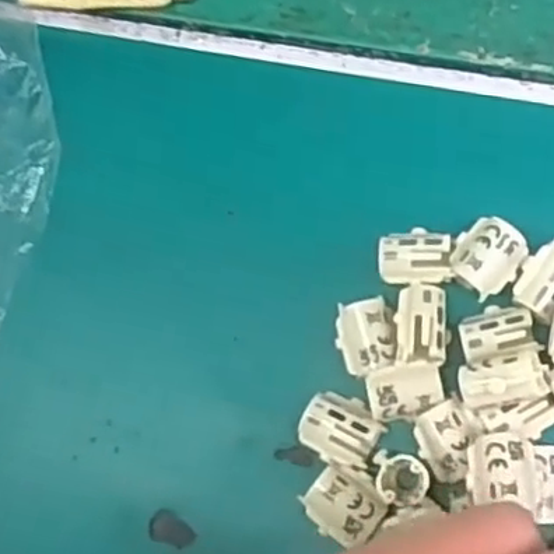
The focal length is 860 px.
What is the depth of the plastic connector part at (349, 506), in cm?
24.8
